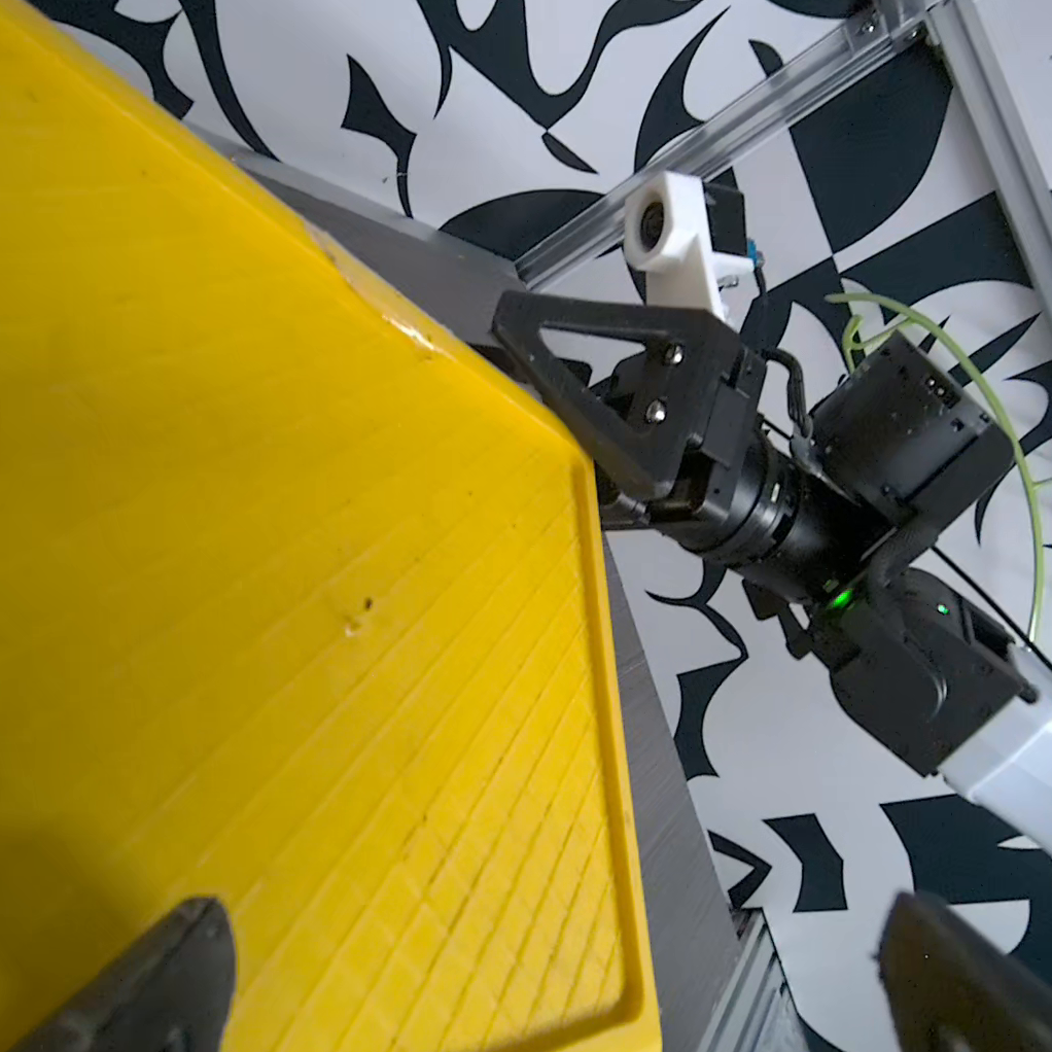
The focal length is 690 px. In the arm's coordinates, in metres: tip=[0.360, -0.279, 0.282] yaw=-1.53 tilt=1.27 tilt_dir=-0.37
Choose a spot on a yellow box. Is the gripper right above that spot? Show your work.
Yellow box: pixel (69, 564)
Spot straight below the gripper: (313, 963)
Error right in the picture ≈ -0.058 m
Error up in the picture ≈ 0.049 m
Picture right, in the arm's axes = (cos(yaw), sin(yaw)) = (cos(-1.53), sin(-1.53)) = (0.041, -0.999)
Picture up, in the arm's axes = (-sin(yaw), cos(yaw)) = (0.999, 0.041)
Move = error right × picture right + error up × picture up = -0.058 × (0.041, -0.999) + 0.049 × (0.999, 0.041) = (0.047, 0.060) m
New position = tip + move = (0.360, -0.279) + (0.047, 0.060) = (0.407, -0.219) m
Distance to move = √(0.047² + 0.060²) = 0.076 m
Lined up (within 0.02 m)? 0.076 ≥ 0.02, so no
